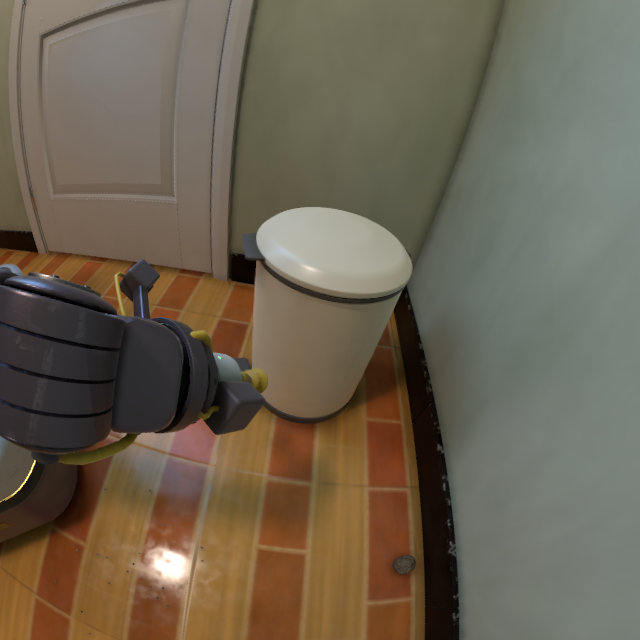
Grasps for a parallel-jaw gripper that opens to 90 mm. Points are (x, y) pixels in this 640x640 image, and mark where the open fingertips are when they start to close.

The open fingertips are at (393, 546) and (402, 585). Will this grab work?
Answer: Yes

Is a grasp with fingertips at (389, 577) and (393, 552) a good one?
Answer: No

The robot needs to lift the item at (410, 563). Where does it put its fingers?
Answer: [[402, 550], [402, 579]]

